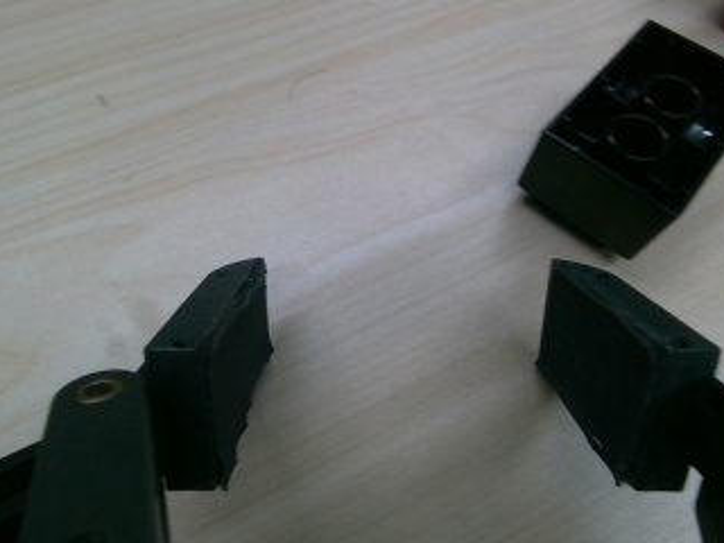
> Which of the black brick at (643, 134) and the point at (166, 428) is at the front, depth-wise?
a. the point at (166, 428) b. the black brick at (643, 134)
a. the point at (166, 428)
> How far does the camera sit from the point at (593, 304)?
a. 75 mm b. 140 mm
a. 75 mm
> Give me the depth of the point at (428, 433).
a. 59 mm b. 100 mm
b. 100 mm
